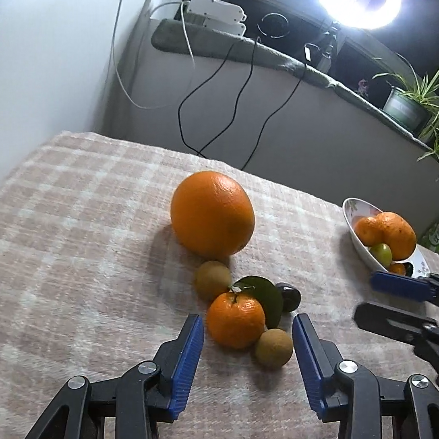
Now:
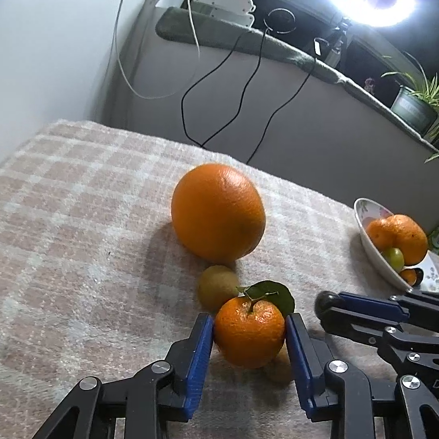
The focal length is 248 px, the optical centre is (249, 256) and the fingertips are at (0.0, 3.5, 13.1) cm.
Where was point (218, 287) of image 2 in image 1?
[213, 280]
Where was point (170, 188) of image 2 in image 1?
[169, 194]
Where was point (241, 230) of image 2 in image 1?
[231, 230]
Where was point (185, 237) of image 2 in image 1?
[183, 237]
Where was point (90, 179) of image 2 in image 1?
[96, 187]
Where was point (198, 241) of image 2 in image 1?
[194, 240]
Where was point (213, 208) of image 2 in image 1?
[206, 211]
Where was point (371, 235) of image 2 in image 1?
[359, 232]
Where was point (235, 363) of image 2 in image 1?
[225, 346]
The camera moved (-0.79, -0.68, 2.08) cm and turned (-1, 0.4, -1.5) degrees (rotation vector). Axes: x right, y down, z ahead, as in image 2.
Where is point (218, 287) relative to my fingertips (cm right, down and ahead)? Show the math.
In image 1: (213, 280)
Lens distortion: too large to triangulate
Depth ≈ 14.6 cm
Right of the camera = (x - centre x) * depth / focal length = (218 - 249) * 14.6 / 248 = -1.8 cm
Down from the camera = (y - centre y) * depth / focal length = (287 - 256) * 14.6 / 248 = 1.8 cm
From the fingertips = (right, down, depth) - fingertips = (-1.8, 1.8, 14.6) - (0.0, 3.5, 13.1) = (-1.8, -1.7, 1.5) cm
Would the fingertips close on that exact spot? no
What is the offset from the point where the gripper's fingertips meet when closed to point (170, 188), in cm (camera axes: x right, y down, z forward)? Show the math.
In image 1: (169, 194)
Lens distortion: small
Corrected for the turn = (169, 194) rotated by (1, -0.4, 1.5) degrees = (168, 187)
Disparity in x = 168 - 170 = -2 px, too small to triangulate
Depth ≈ 21.5 cm
Right of the camera ≈ -7.3 cm
Down from the camera ≈ -6.2 cm
From the fingertips = (right, down, depth) - fingertips = (-7.3, -6.2, 21.5) - (0.0, 3.5, 13.1) = (-7.3, -9.7, 8.4) cm
Would the fingertips close on that exact spot? no
